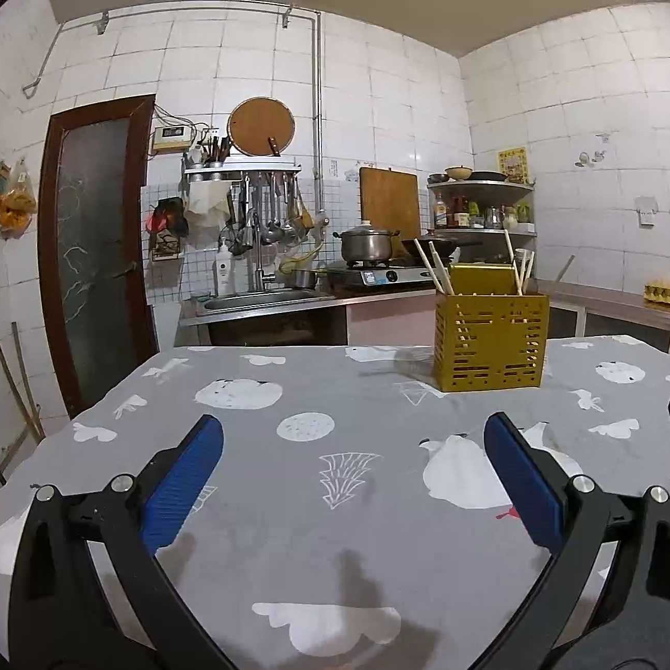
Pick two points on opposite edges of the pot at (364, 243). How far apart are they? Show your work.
Actual size ≈ 17.6 cm
Opposite edges: (365, 223), (366, 261)
Size in the image = sqrt((366 - 365)^2 + (261 - 223)^2) = 38 px
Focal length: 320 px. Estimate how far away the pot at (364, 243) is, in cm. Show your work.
Distance = focal length * actual size / size in the image = 320 * 17.6 / 38 = 148.2 cm
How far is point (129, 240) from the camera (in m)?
1.247
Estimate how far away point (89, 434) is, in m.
0.256
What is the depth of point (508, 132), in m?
1.823
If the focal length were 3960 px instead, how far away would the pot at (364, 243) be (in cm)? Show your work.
Distance = focal length * actual size / size in the image = 3960 * 17.6 / 38 = 1834.1 cm
